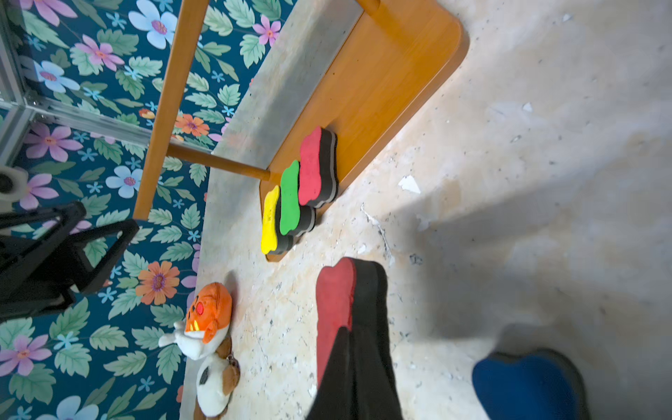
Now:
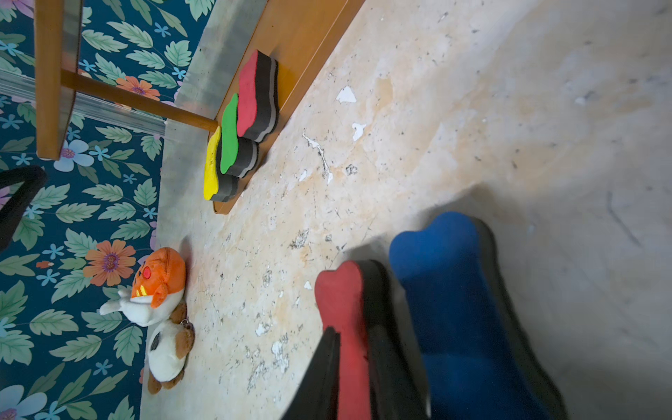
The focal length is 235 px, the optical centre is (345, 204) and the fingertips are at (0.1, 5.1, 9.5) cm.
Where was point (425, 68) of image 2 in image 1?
[497, 183]
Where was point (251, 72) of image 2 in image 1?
[314, 147]
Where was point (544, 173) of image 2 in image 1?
[637, 329]
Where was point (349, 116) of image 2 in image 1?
[413, 205]
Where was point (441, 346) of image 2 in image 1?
out of view
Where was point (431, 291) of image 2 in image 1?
out of view
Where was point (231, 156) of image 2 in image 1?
[293, 221]
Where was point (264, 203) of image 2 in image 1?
[319, 264]
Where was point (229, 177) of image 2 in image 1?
[286, 236]
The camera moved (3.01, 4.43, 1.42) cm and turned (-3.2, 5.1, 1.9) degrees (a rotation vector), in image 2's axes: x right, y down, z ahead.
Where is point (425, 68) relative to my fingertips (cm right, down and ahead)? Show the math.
Same point in image 1: (497, 183)
Lens distortion: small, but non-square pixels can throw off triangulation
Depth ≈ 12.0 cm
Right of the camera ≈ 4.0 cm
Down from the camera ≈ -6.5 cm
From the fingertips = (right, down, depth) - fingertips = (4.0, -6.5, 12.0) - (0.1, 5.1, 9.5) = (3.9, -11.6, 2.5) cm
Between the fingers? no
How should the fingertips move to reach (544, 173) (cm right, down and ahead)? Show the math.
Same point in image 1: (637, 329)
Lens distortion: small
With the camera's turn undone = (637, 329) rotated by (3.2, -5.1, -1.9) degrees = (586, 294)
Disparity in y = 294 - 173 = 121 px
Pixels from centre = 294 - 204 = 90 px
Depth = (focal length × move down - pixels from centre × move ahead) / disparity = (235 × 4.43 - 90 × 1.42) / 121 = (1041.05 - 127.8) / 121 = 913.25 / 121 = 7.5 cm
Right of the camera = (x - centre x) × depth / focal length = (544 - 345) × 7.5 / 235 = 6.4 cm
Down from the camera = (y - centre y) × depth / focal length = (173 - 204) × 7.5 / 235 = -1.0 cm
From the fingertips = (right, down, depth) - fingertips = (6.4, -1.0, 7.5) - (0.1, 5.1, 9.5) = (6.3, -6.1, -2.0) cm
Between the fingers? no
